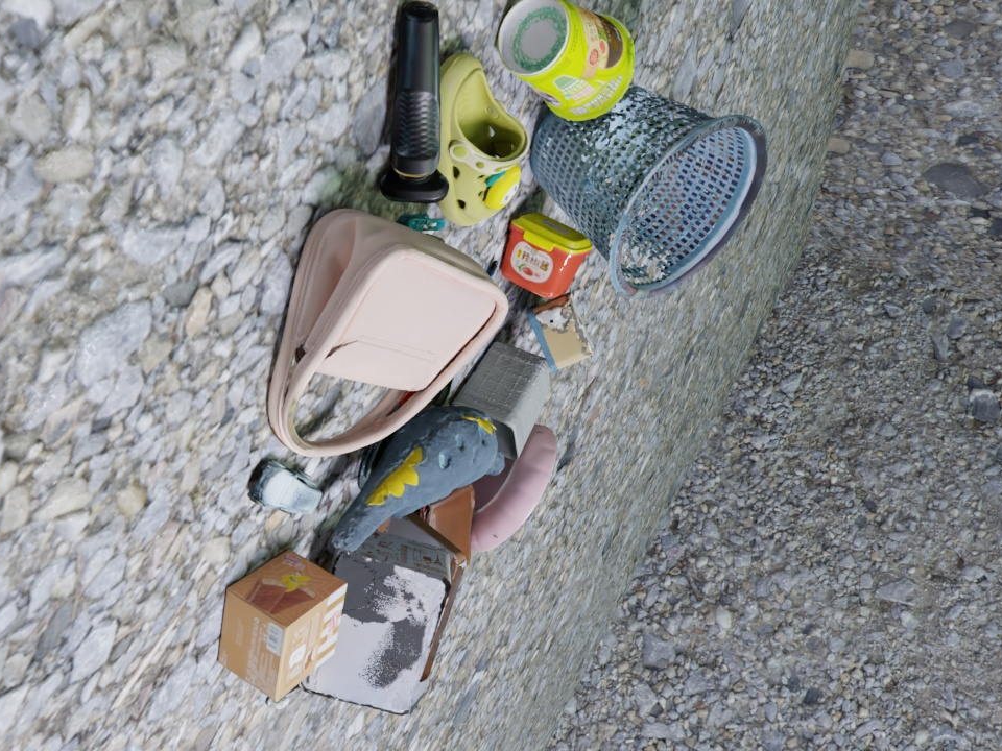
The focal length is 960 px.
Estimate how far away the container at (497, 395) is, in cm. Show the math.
Edge pixels: (497, 342), (514, 459)
Real span ≈ 15.1 cm
Span in the image = √((514 − 497)² + (459 − 342)²) = 118 px
Depth = focal length × real span ÷ span in the image = 960 × 15.1 ÷ 118 = 122.8 cm
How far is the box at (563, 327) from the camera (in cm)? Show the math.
Edge pixels: (547, 301), (573, 364)
Real span ≈ 8.8 cm
Span in the image = √((573 − 547)² + (364 − 301)²) = 68 px
Depth = focal length × real span ÷ span in the image = 960 × 8.8 ÷ 68 = 124.2 cm
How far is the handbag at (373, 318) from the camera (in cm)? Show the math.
Edge pixels: (397, 222), (318, 458)
Real span ≈ 22.3 cm
Span in the image = √((397 − 318)² + (458 − 222)²) = 249 px
Depth = focal length × real span ÷ span in the image = 960 × 22.3 ÷ 249 = 86.0 cm
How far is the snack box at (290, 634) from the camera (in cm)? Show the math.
Edge pixels: (317, 565), (240, 678)
Real span ≈ 13.4 cm
Span in the image = √((317 − 240)² + (678 − 565)²) = 137 px
Depth = focal length × real span ÷ span in the image = 960 × 13.4 ÷ 137 = 93.9 cm
